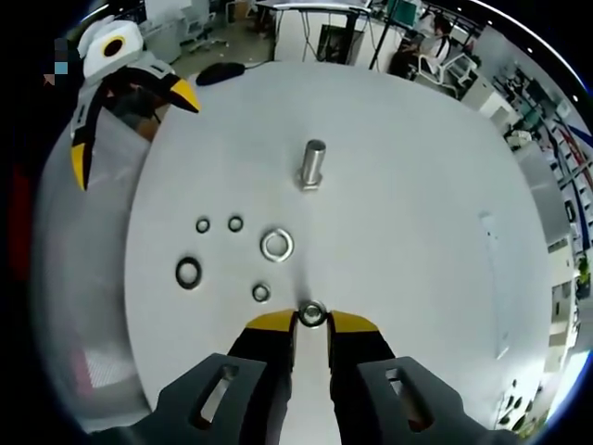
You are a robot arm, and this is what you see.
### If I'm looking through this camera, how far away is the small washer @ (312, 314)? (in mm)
121

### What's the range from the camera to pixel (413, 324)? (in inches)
7.3

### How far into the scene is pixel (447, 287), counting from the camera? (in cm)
20.4

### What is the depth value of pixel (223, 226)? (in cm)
20.6

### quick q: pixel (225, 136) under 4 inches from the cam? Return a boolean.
False

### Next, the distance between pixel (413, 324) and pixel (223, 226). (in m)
0.248

